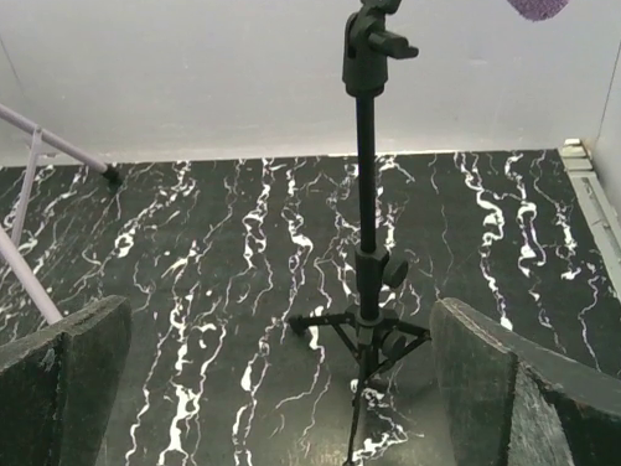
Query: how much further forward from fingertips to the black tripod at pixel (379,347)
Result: 12.6 cm
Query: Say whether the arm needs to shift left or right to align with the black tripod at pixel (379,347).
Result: right
